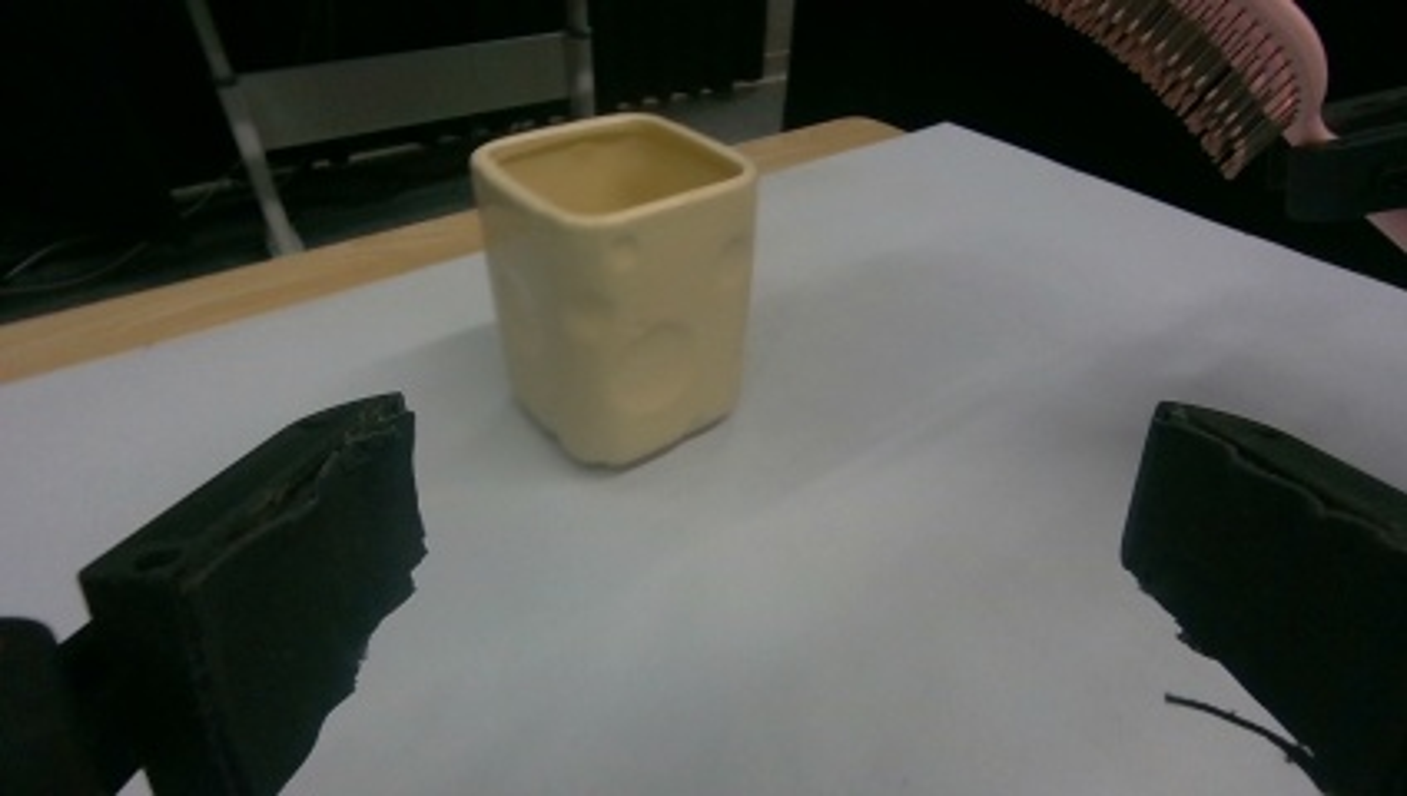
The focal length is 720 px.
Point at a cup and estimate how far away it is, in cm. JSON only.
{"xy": [602, 366], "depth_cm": 25.0}
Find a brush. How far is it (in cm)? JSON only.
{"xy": [1229, 58], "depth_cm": 20.8}
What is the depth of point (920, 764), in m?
0.206
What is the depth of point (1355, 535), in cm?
6.4
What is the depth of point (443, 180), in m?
1.954
